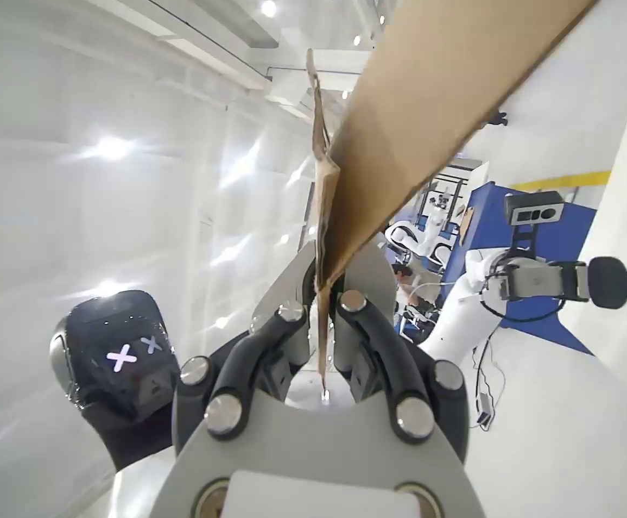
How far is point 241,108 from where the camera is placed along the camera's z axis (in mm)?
4312

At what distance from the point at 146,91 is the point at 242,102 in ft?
5.312

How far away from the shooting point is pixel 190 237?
13.368ft

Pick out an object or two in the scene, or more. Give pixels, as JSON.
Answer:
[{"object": "cardboard", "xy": [394, 126]}]

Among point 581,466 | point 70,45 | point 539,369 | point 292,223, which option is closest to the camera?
point 581,466

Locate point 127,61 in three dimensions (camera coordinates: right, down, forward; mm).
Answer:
(-2333, -2469, 2883)

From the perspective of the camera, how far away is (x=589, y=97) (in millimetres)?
1898

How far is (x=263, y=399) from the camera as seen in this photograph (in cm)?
6.7

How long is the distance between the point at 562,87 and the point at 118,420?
4.149 m

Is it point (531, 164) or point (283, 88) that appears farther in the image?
point (283, 88)

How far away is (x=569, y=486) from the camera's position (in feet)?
3.612

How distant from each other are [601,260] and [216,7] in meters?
5.103

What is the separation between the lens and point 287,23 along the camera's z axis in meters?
3.956

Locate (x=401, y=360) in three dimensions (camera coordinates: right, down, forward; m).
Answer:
(0.025, 0.028, 0.073)

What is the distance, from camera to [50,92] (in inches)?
94.54

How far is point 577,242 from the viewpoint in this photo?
1.012 meters

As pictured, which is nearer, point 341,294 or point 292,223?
point 341,294

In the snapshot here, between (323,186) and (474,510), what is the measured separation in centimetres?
8.2
